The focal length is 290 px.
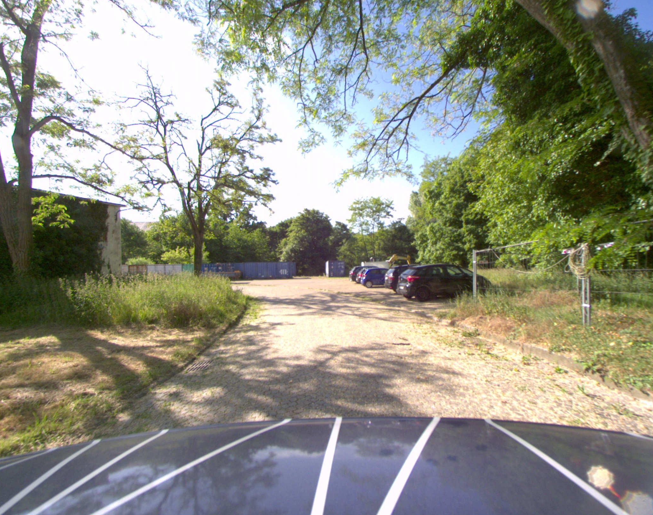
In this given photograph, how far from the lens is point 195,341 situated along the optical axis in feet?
23.7

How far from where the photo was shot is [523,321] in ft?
19.3

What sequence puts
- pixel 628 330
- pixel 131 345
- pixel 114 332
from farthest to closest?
1. pixel 114 332
2. pixel 131 345
3. pixel 628 330

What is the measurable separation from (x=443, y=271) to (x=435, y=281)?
63cm

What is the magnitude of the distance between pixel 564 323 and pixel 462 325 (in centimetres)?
222

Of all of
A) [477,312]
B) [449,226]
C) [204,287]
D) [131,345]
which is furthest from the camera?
[449,226]

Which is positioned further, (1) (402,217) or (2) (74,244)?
(1) (402,217)

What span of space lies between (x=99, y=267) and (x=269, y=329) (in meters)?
14.1

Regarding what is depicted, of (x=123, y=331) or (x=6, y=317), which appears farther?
(x=6, y=317)

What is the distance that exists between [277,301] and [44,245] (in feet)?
34.5

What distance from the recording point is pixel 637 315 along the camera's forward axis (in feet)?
22.4

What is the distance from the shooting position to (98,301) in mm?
8972

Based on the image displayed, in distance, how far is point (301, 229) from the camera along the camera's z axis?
59796 mm

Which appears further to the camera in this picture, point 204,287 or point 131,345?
point 204,287

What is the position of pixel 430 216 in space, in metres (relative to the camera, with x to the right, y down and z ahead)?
(15.50, -6.04, 42.56)

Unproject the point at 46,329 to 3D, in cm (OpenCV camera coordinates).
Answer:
(-738, 195, 796)

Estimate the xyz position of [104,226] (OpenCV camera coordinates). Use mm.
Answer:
(-12720, -1758, 17423)

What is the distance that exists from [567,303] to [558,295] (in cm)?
33

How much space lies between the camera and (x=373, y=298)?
15230 mm

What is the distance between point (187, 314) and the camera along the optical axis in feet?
27.8

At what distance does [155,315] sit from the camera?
27.2 feet

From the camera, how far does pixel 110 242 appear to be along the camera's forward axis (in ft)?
59.1

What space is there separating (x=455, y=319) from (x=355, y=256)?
6372cm
